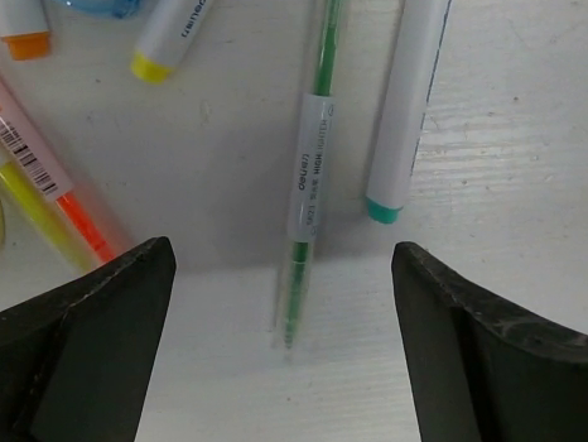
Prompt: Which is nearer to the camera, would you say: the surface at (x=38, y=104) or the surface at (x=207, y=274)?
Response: The surface at (x=38, y=104).

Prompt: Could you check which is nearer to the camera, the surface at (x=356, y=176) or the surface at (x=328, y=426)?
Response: The surface at (x=356, y=176).

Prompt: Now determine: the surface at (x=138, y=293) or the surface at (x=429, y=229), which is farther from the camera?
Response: The surface at (x=429, y=229).

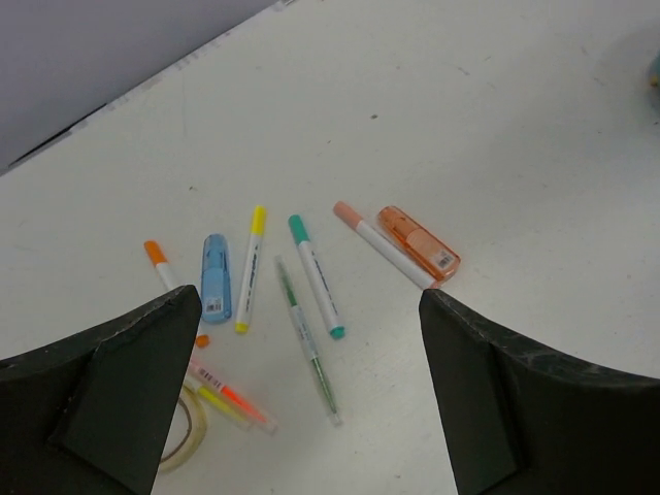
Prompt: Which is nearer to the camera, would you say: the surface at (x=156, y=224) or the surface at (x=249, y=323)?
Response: The surface at (x=249, y=323).

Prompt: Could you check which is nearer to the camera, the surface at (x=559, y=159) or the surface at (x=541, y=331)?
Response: The surface at (x=541, y=331).

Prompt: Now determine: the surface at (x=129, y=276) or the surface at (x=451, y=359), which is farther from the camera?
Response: The surface at (x=129, y=276).

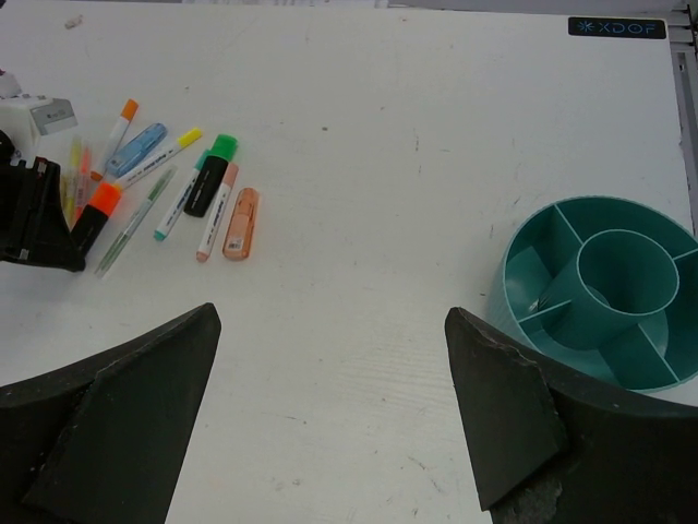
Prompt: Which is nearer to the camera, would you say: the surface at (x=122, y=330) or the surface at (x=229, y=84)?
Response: The surface at (x=122, y=330).

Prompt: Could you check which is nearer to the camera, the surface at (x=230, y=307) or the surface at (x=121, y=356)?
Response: The surface at (x=121, y=356).

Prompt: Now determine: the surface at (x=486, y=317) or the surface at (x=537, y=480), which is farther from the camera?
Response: The surface at (x=486, y=317).

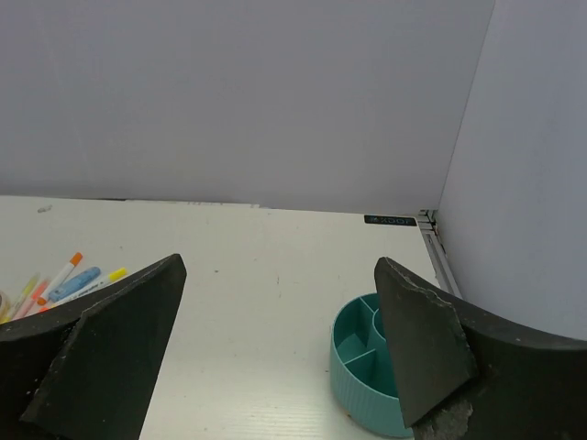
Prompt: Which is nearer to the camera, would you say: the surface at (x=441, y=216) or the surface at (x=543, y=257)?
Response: The surface at (x=543, y=257).

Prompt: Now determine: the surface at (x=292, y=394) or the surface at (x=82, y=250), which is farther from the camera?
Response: The surface at (x=82, y=250).

